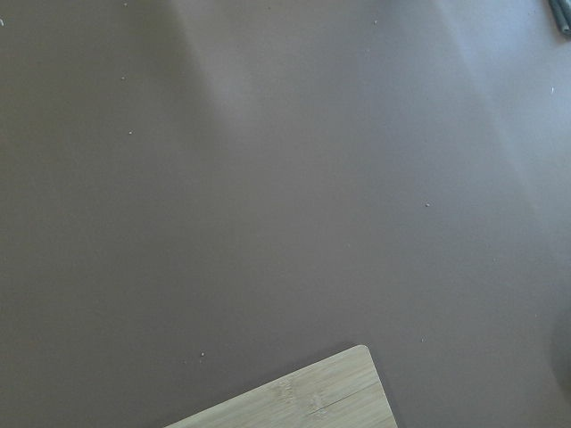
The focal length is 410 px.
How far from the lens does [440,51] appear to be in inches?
20.74

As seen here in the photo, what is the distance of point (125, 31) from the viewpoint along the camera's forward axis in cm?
41.7

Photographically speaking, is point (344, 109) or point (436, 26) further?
point (436, 26)

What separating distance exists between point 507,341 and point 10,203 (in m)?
0.494

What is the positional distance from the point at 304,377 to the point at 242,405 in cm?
5.7

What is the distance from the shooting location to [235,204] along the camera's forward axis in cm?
39.9

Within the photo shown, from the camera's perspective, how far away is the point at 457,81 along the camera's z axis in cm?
52.1

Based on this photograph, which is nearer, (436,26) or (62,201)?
(62,201)

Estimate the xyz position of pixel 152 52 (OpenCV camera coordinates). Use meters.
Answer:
(-0.135, -0.166, 0.419)

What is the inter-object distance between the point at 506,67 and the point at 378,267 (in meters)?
0.346

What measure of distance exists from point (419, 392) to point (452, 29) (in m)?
0.449

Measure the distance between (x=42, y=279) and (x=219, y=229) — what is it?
0.495ft

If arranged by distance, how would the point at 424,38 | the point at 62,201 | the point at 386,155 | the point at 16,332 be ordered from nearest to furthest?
the point at 16,332, the point at 62,201, the point at 386,155, the point at 424,38

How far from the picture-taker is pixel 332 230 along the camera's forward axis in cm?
41.8

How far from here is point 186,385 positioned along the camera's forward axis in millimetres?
344

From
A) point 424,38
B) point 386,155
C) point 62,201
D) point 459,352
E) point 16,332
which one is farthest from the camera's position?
point 424,38

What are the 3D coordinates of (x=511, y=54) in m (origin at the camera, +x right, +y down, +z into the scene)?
(0.306, -0.220, 0.562)

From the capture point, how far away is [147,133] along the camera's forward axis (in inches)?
15.52

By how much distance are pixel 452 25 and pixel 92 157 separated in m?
0.474

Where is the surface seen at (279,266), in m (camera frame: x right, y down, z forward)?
(-0.006, 0.047, 0.394)

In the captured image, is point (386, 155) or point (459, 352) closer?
point (459, 352)

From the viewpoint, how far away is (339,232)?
0.420 metres

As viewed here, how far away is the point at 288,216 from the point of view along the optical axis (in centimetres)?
41.0
